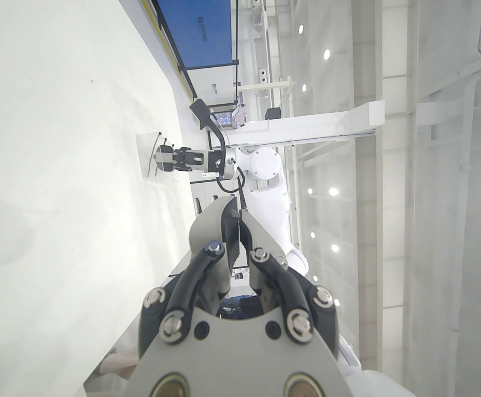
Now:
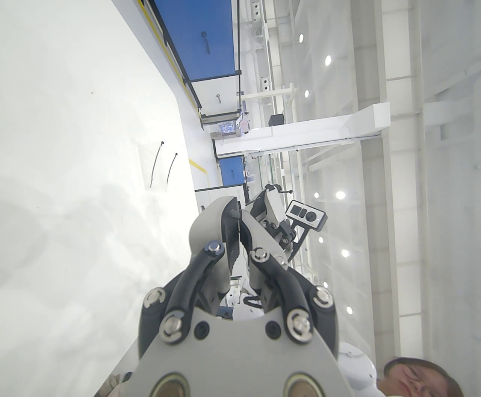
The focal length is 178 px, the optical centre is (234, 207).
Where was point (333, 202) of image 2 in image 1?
[325, 199]
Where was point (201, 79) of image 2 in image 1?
[197, 67]
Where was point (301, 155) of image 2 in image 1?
[296, 151]
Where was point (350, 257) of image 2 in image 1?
[340, 252]
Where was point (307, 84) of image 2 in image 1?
[305, 77]
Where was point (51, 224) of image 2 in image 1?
[54, 211]
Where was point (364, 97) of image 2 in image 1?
[360, 94]
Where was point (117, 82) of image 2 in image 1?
[115, 71]
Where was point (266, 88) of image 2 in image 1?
[263, 79]
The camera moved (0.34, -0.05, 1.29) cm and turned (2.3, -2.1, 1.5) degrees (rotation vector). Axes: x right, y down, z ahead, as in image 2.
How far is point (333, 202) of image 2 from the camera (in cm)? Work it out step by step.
Same point in image 1: (325, 199)
Lens distortion: small
Corrected for the turn = (325, 199) rotated by (-2.3, 2.1, -1.5) degrees = (333, 204)
Shift in y = 204 - 202 = 2 px, too small to triangulate
Estimated depth ≈ 371.3 cm
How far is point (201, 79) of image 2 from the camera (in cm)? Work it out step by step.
Same point in image 1: (197, 67)
Lens distortion: small
Corrected for the turn = (197, 67) rotated by (-2.3, 2.1, -1.5) degrees = (201, 80)
Shift in y = 80 - 79 = 1 px, too small to triangulate
Estimated depth ≈ 252.5 cm
